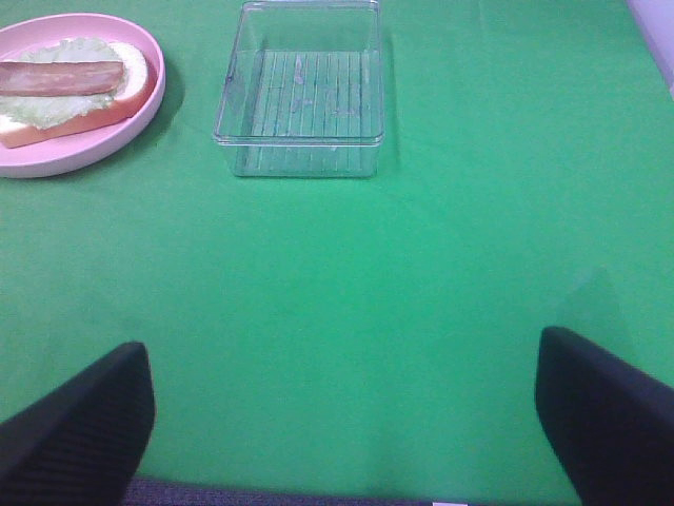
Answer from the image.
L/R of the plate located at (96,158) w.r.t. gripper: Left.
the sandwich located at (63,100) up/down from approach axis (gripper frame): 1.6 cm up.
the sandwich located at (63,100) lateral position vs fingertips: 22.9 cm to the left.
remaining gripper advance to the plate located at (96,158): 33.9 cm.
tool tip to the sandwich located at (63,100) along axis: 37.6 cm.
